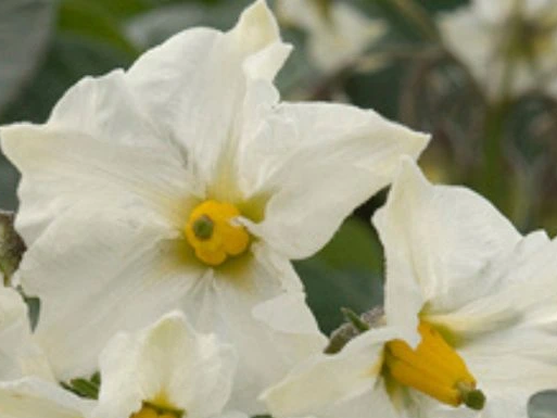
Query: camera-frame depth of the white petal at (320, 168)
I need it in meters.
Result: ~0.237m
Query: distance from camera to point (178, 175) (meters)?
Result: ~0.241m
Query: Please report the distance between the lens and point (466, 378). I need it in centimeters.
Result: ~23.7cm
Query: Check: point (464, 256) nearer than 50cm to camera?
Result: yes
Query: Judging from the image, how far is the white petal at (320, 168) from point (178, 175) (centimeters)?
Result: ~1.3cm
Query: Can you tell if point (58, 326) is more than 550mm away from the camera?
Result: no
